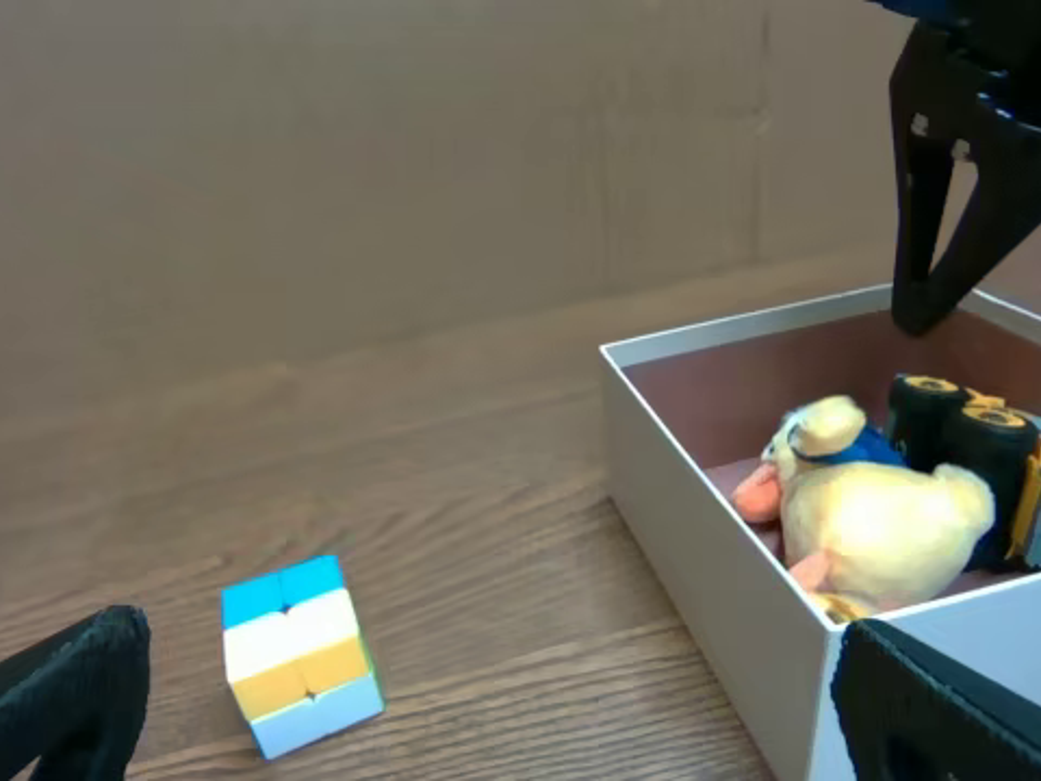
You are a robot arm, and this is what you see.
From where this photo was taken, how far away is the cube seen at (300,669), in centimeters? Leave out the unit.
25.9
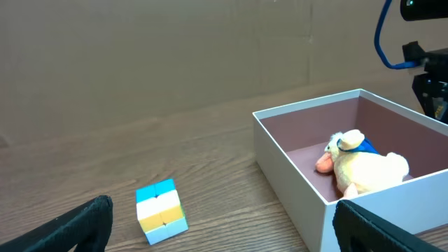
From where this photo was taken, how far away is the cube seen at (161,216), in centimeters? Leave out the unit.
26.0
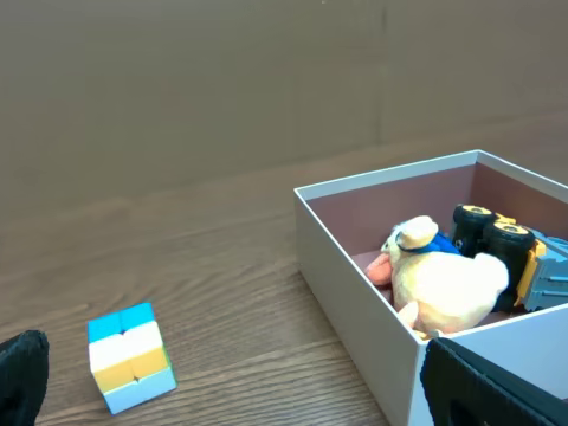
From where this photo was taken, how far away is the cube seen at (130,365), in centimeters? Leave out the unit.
25.9
